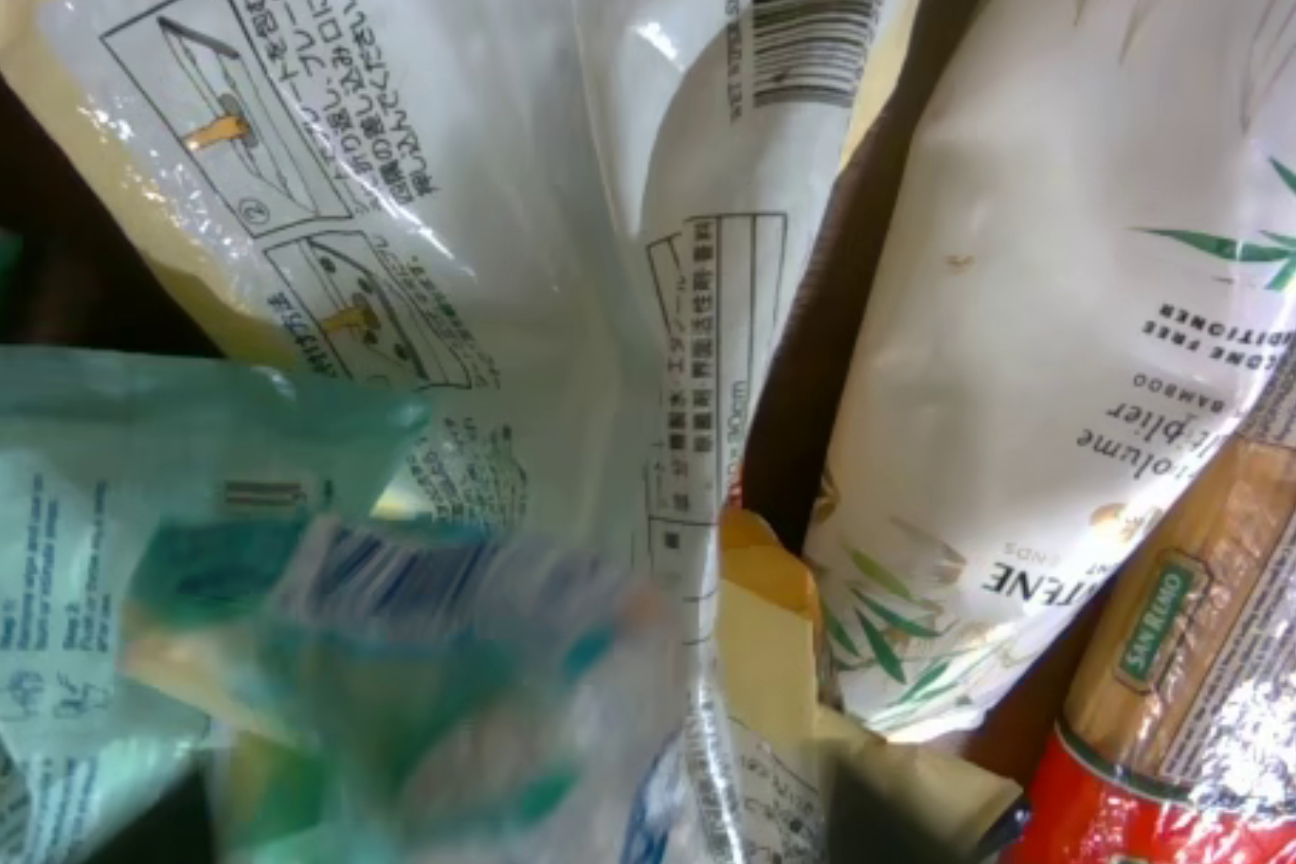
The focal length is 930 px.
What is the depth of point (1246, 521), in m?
0.179
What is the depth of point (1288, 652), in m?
0.186
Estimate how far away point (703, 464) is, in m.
0.101
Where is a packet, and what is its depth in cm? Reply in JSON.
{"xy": [1158, 126], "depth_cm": 13.4}
